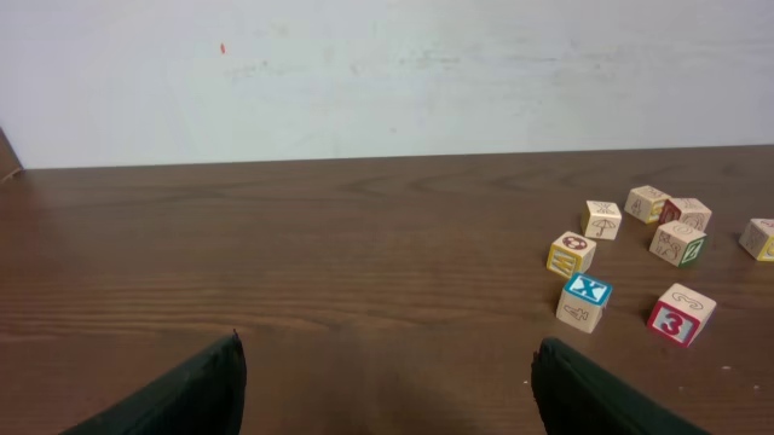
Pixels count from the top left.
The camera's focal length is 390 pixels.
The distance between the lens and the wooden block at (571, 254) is 34.8 centimeters.
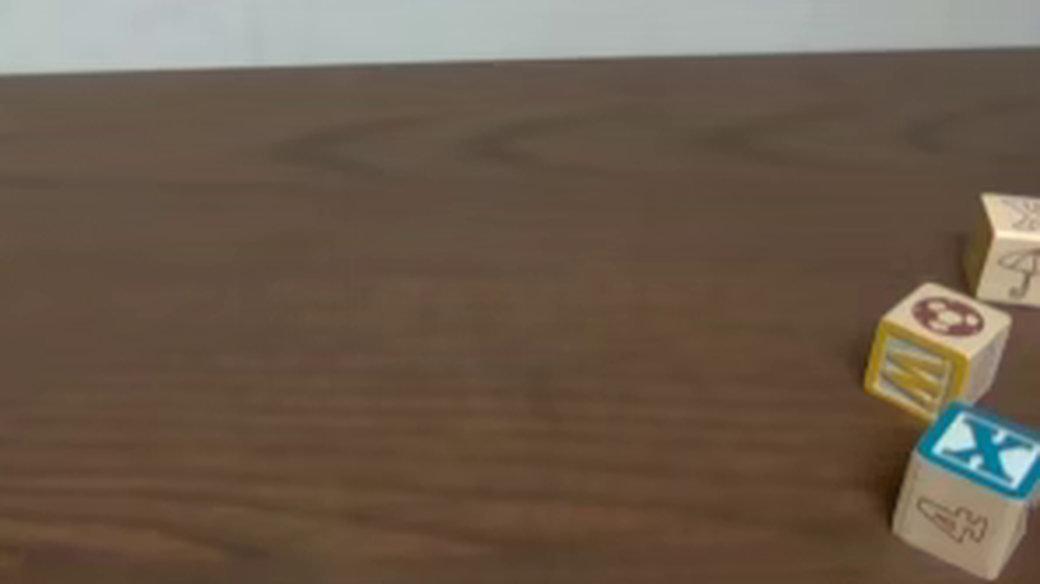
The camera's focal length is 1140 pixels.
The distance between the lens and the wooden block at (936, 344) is 34.5 centimeters.
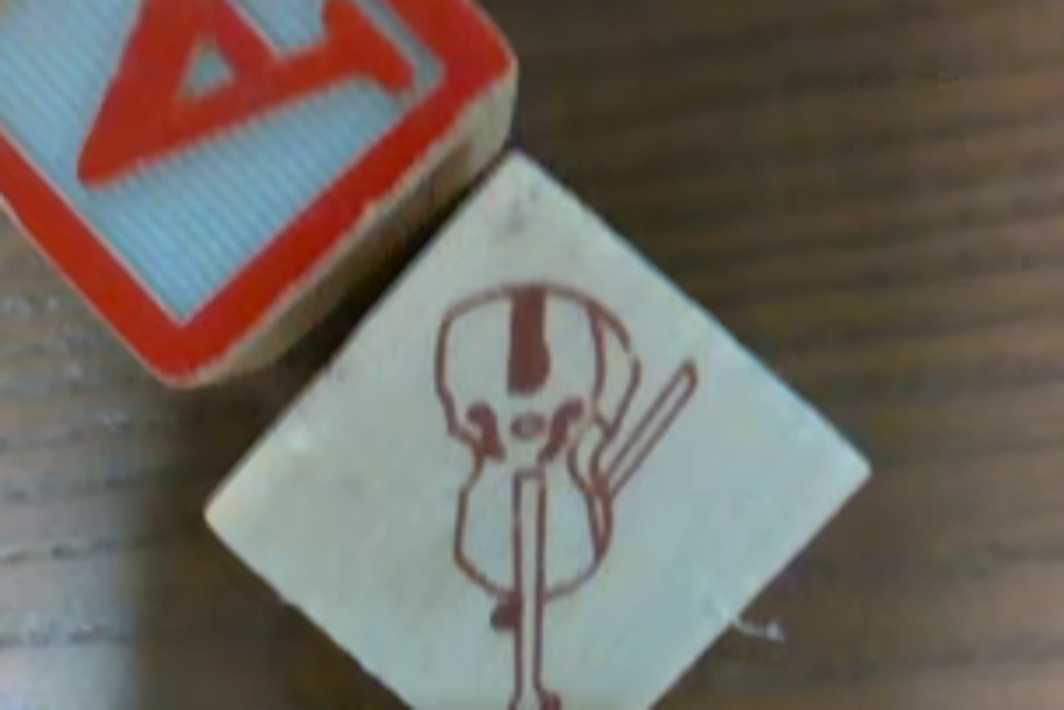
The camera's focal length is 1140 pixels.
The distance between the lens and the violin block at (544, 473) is 7.0 centimeters.
